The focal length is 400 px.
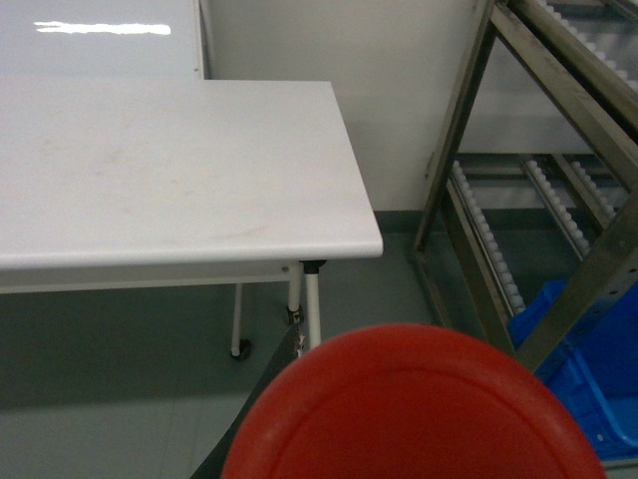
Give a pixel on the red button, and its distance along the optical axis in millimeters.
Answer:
(414,409), 64 millimeters

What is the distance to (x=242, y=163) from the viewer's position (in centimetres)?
58.6

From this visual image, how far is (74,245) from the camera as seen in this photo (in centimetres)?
45.0

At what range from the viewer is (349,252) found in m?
0.49

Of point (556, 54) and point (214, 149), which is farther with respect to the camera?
point (556, 54)

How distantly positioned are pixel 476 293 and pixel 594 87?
573 millimetres

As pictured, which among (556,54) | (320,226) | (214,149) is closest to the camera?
(320,226)

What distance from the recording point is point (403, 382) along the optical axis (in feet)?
0.21

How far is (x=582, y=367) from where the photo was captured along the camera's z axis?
29.38 inches

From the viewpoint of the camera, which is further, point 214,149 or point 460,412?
point 214,149

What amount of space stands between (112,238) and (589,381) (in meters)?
0.80

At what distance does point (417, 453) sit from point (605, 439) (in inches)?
32.94

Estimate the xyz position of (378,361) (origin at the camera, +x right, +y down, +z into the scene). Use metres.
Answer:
(0.008, 0.018, 0.068)

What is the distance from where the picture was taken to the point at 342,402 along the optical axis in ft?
0.21

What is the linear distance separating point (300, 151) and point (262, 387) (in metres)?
0.57

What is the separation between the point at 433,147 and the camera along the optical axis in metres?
1.33

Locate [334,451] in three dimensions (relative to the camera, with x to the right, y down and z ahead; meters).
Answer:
(0.001, 0.030, 0.062)

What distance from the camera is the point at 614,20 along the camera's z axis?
1085mm
